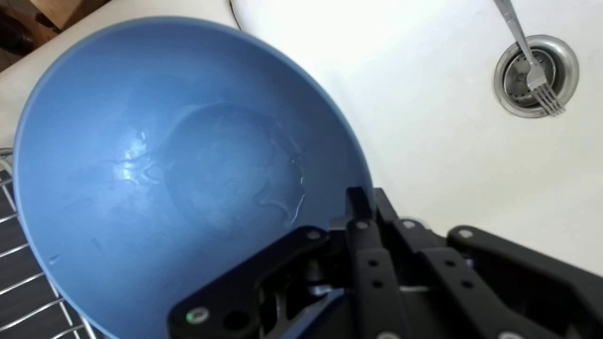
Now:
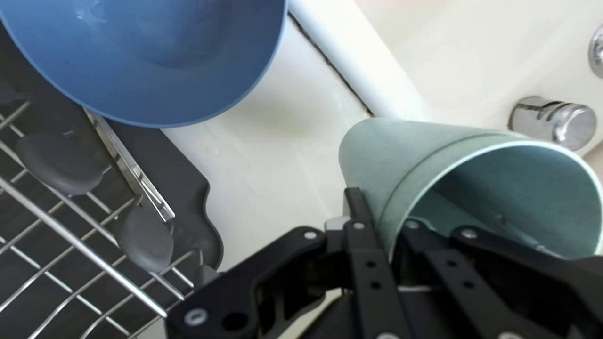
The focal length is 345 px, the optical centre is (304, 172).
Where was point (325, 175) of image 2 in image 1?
out of view
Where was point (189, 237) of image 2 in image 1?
out of view
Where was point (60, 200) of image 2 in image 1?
hidden
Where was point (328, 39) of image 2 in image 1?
hidden
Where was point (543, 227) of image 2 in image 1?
out of view
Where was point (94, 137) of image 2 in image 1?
hidden
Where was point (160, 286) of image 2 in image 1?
out of view
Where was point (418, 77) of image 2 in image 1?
hidden
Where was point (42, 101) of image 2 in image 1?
hidden
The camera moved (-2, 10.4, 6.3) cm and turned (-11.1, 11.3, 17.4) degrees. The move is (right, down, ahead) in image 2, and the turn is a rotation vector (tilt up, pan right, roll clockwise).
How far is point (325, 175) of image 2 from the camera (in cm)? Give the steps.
Same point in image 1: out of view, so can't triangulate
Depth ≈ 33.1 cm
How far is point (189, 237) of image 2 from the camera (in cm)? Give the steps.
Same point in image 1: out of view, so can't triangulate
Depth ≈ 30.5 cm
